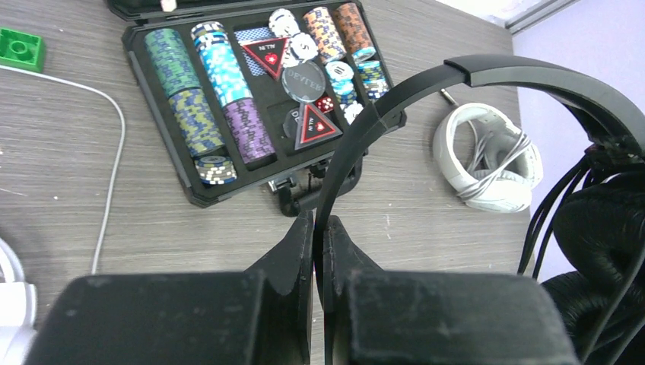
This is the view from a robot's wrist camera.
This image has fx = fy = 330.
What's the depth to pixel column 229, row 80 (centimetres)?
36.9 centimetres
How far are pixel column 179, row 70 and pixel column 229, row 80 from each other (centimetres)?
5.2 centimetres
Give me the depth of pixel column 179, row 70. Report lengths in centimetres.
34.7 centimetres
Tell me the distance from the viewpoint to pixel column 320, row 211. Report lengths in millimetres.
120 millimetres
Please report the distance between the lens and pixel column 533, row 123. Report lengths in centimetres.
72.4 centimetres
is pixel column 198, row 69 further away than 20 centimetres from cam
yes
